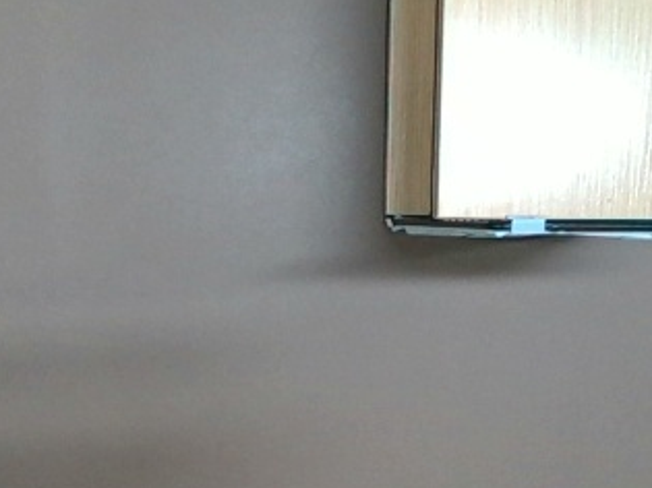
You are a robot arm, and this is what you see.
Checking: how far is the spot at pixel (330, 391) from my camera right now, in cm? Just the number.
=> 61.7
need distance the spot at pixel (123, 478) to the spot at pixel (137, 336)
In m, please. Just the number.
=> 0.114
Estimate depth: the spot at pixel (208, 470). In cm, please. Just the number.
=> 60.7
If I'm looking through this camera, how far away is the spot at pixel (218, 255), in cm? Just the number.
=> 60.3
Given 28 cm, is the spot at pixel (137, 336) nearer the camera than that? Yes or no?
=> No.
